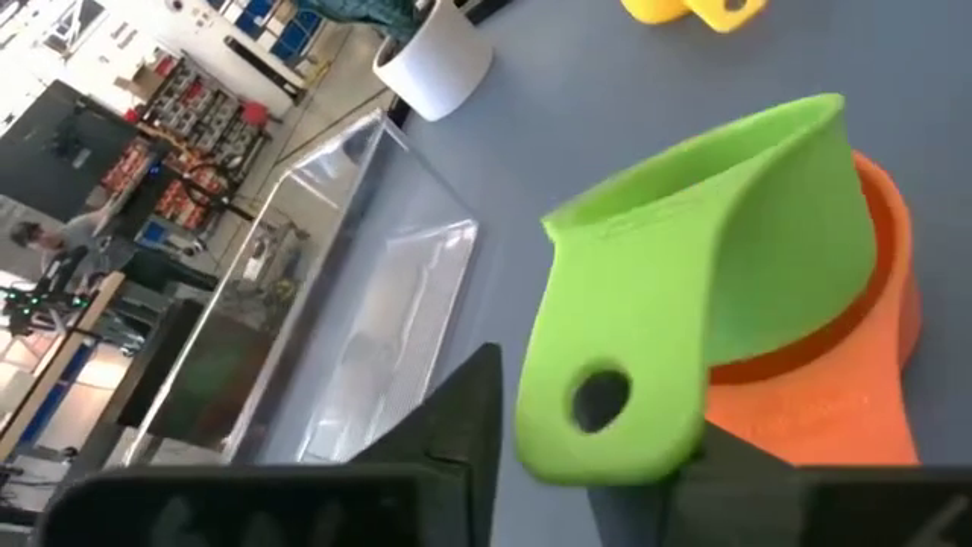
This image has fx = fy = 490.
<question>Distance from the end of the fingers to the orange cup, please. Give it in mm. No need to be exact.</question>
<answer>64</answer>
